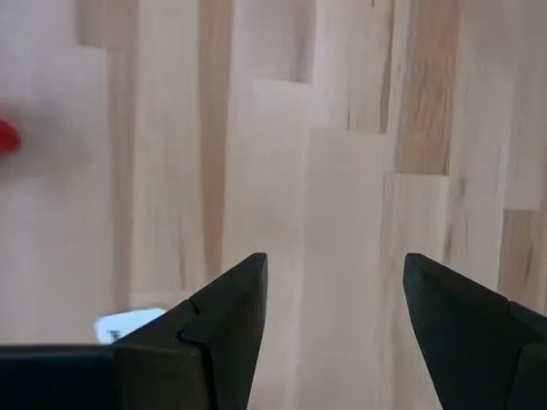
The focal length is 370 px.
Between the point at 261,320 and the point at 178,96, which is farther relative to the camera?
the point at 178,96

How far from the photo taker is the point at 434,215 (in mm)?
218

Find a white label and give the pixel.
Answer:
(130,325)

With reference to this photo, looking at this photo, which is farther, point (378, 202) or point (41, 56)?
point (378, 202)

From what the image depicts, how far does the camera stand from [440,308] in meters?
0.079

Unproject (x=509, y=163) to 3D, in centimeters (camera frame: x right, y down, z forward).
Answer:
(15.4, -2.7, 22.6)

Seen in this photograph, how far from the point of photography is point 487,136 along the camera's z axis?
0.222 metres

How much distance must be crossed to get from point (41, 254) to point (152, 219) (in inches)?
2.01

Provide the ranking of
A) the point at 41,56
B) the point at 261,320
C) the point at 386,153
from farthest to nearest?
the point at 386,153, the point at 41,56, the point at 261,320

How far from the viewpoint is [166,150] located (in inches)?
7.44

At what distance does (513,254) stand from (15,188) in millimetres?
284

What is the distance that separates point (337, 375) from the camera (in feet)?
0.697

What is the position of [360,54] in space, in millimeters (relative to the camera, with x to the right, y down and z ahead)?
(49, -85, 204)

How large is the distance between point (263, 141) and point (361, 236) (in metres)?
0.077

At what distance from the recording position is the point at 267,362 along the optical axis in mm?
204

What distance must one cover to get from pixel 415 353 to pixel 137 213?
0.182 meters

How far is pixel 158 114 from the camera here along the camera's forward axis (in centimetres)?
18.7

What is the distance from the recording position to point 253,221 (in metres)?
0.198
